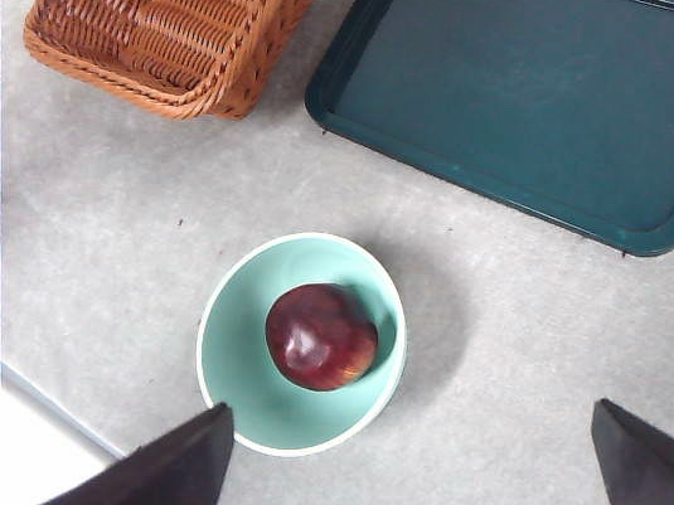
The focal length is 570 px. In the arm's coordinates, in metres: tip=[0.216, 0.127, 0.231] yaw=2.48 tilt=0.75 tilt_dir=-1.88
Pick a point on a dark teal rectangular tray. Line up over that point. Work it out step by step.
Dark teal rectangular tray: pixel (554, 96)
Spot straight below the gripper: (526, 453)
Error right in the image ≈ 0.030 m
Error up in the image ≈ 0.215 m
Image right, in the arm's axes = (cos(yaw), sin(yaw)) = (cos(2.48), sin(2.48)) = (-0.789, 0.614)
Image up, in the arm's axes = (-sin(yaw), cos(yaw)) = (-0.614, -0.789)
Move = error right × image right + error up × image up = 0.030 × (-0.789, 0.614) + 0.215 × (-0.614, -0.789) = (-0.156, -0.151) m
Goal = tip + move = (0.216, 0.127) + (-0.156, -0.151) = (0.060, -0.024) m
Distance to move = √((-0.156)² + (-0.151)²) = 0.217 m
Lined up before the move (within 0.02 m)? 0.217 ≥ 0.02, so no
